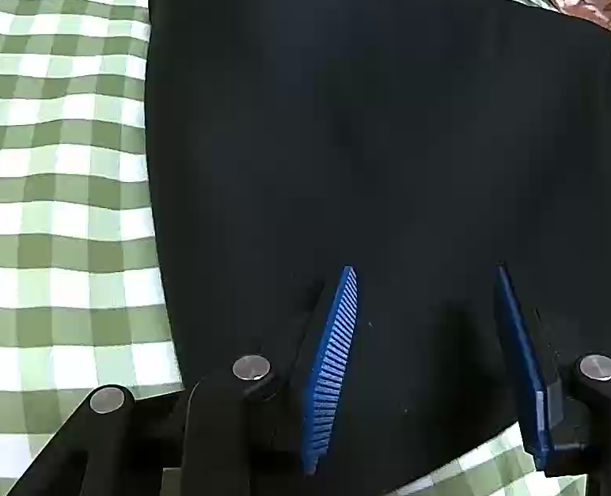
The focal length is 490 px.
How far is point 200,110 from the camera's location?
6.53 inches

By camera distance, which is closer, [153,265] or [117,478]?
[117,478]

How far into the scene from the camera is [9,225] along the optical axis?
16.1cm

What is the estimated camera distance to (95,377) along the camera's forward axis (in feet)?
0.483

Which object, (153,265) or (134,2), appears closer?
(153,265)

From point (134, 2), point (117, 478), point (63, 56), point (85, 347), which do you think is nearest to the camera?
point (117, 478)

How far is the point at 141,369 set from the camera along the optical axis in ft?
0.506

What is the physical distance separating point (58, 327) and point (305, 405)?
110 mm

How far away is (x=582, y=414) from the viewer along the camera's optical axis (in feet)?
0.226

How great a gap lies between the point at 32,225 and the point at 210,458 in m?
0.137

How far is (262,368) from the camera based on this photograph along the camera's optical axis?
0.084 meters

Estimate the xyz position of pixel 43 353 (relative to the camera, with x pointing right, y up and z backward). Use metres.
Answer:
(-0.089, -0.038, -0.144)

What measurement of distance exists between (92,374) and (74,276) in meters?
0.036

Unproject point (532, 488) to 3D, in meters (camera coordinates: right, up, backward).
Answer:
(0.086, -0.106, -0.173)

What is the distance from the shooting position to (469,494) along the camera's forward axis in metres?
0.166

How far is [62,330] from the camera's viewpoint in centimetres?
15.1

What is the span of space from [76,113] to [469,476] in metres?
0.219
